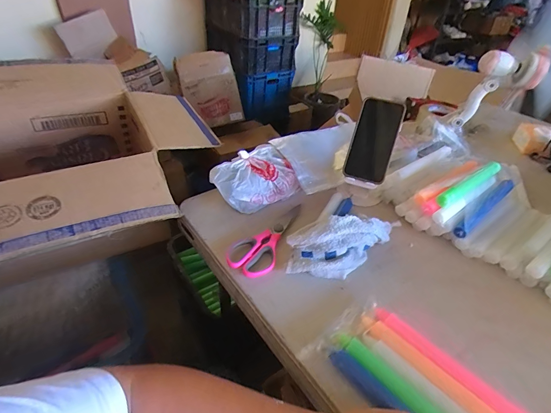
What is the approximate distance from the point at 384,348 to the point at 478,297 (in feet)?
0.67

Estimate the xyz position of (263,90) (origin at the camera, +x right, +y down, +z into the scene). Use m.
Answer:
(-0.077, -0.724, 2.030)

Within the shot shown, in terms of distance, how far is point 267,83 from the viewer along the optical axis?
201.4 cm

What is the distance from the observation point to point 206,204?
25.09 inches

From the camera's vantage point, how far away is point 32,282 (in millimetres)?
682

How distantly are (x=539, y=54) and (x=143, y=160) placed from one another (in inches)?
34.32

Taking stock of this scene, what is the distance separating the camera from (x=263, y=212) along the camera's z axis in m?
0.63

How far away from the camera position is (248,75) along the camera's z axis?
194.5cm

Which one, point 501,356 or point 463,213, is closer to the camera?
point 501,356

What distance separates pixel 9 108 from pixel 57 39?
7.90 inches

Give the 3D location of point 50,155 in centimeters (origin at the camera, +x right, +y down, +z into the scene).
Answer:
(-58.3, -13.2, 84.5)

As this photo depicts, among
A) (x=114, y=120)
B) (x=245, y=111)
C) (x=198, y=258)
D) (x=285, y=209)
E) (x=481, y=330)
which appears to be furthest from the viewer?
(x=245, y=111)

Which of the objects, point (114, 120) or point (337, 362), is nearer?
point (337, 362)

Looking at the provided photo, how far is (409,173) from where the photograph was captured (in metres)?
0.64

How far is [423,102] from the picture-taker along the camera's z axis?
104.9 centimetres

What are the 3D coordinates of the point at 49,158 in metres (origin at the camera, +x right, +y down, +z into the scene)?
(-0.590, -0.125, 0.852)

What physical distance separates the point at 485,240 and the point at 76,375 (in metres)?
0.60

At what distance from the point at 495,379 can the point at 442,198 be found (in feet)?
0.90

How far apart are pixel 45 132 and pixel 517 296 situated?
3.381 feet

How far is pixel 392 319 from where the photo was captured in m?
0.44

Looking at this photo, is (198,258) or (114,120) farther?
(198,258)

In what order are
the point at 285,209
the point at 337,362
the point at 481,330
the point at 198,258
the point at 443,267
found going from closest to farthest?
the point at 337,362 → the point at 481,330 → the point at 443,267 → the point at 285,209 → the point at 198,258

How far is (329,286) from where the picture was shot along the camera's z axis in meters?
0.50
